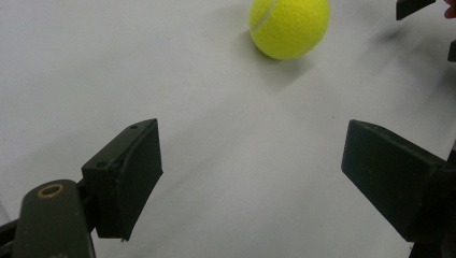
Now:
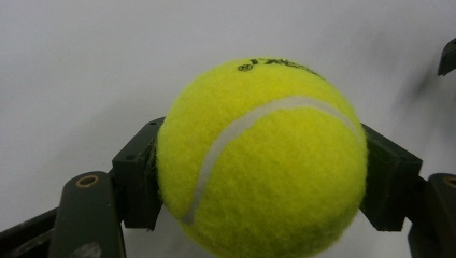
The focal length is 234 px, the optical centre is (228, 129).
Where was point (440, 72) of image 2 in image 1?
[398, 17]
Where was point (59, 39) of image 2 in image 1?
out of view
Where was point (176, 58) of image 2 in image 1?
out of view
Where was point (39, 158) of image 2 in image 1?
[174, 14]
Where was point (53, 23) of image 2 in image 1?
out of view
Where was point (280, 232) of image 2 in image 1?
[297, 20]
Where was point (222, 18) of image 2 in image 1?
out of view
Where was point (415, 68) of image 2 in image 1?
[389, 26]
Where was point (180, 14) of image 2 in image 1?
out of view
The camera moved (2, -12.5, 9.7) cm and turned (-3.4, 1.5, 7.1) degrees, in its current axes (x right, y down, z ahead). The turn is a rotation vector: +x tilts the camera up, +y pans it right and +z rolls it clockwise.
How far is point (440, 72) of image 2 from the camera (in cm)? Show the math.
In image 1: (398, 17)
Lens distortion: small
Corrected for the turn = (398, 17) rotated by (3.4, -1.5, -7.1) degrees = (378, -19)
Parallax in y = -19 - 72 = -91 px
Pixels from centre = -19 - 129 = -148 px
Depth = (focal length · move down - pixels from centre · move ahead) / parallax = (234 · (-12.5) - (-148) · 9.7) / (-91) = (-2925 - (-1435.6)) / (-91) = -1489.4 / (-91) = 16.4 cm
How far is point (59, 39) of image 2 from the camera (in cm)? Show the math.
In image 1: out of view, so can't triangulate
Depth ≈ 13.1 cm
